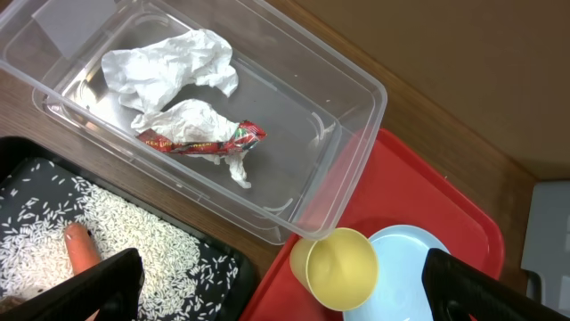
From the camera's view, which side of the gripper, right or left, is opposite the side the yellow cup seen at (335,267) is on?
Left

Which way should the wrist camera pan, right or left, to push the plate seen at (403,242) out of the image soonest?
Left

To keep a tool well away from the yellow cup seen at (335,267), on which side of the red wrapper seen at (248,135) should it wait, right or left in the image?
Left

